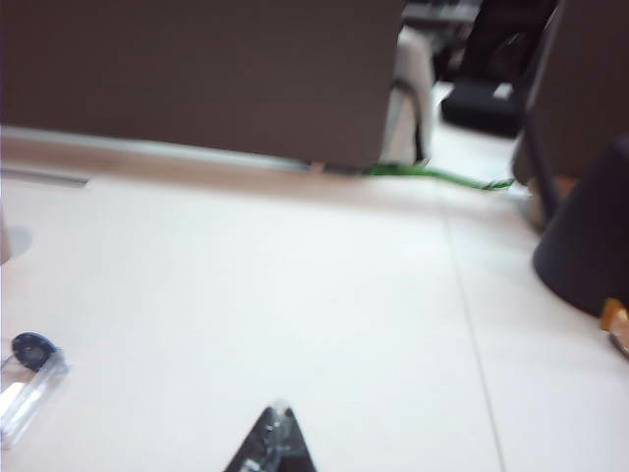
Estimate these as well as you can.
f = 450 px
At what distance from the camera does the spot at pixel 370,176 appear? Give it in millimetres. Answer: 750mm.
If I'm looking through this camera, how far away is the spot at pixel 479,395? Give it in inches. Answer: 15.2in.
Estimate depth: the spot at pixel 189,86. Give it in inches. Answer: 26.9in.
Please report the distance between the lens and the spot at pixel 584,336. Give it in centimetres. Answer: 45.9cm.
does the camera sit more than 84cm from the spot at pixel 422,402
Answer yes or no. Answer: No.
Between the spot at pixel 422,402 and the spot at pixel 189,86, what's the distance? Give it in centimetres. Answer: 55.7cm.
